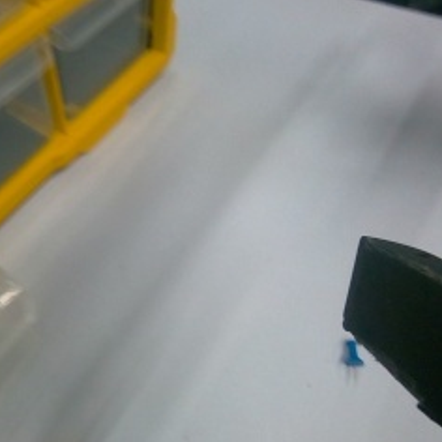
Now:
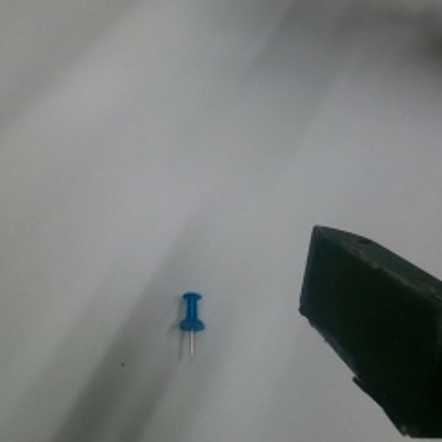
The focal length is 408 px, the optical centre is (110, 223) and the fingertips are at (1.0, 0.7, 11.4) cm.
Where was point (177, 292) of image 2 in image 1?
[340, 339]
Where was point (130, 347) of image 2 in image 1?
[312, 374]
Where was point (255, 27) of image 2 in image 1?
[376, 139]
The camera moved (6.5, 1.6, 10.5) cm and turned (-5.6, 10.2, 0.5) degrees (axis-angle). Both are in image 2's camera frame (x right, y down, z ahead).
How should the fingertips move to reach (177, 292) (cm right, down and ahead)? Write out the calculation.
Match in image 1: (340, 339)
Lens distortion: small
Without the rotation = (340, 339) rotated by (5.6, -10.2, -0.5) degrees = (249, 288)
Disparity in x = 249 − 177 = 72 px
Pixels from centre = 249 − 110 = 139 px
Depth = (focal length × move right − pixels from centre × move ahead) ÷ disparity = (408 × 6.5 − 139 × 10.5) ÷ 72 = (2652 − 1459.5) ÷ 72 = 1192.5 ÷ 72 = 16.6 cm
Right of the camera = (x − centre x) × depth ÷ focal length = (177 − 110) × 16.6 ÷ 408 = 2.7 cm
Down from the camera = (y − centre y) × depth ÷ focal length = (292 − 223) × 16.6 ÷ 408 = 2.8 cm
Offset = (right, down, depth) − fingertips = (2.7, 2.8, 16.6) − (1.0, 0.7, 11.4) = (1.7, 2.1, 5.2) cm
If I closed now, would that point be between the fingertips? no
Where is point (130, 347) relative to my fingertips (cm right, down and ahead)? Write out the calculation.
Match in image 1: (312, 374)
Lens distortion: small
Without the rotation = (312, 374) rotated by (5.6, -10.2, -0.5) degrees = (225, 320)
Disparity in x = 225 − 130 = 95 px
Pixels from centre = 225 − 110 = 115 px
Depth = (focal length × move right − pixels from centre × move ahead) ÷ disparity = (408 × 6.5 − 115 × 10.5) ÷ 95 = (2652 − 1207.5) ÷ 95 = 1444.5 ÷ 95 = 15.2 cm
Right of the camera = (x − centre x) × depth ÷ focal length = (130 − 110) × 15.2 ÷ 408 = 0.7 cm
Down from the camera = (y − centre y) × depth ÷ focal length = (347 − 223) × 15.2 ÷ 408 = 4.6 cm
Offset = (right, down, depth) − fingertips = (0.7, 4.6, 15.2) − (1.0, 0.7, 11.4) = (-0.3, 3.9, 3.8) cm
If I closed now, would that point be between the fingertips? no
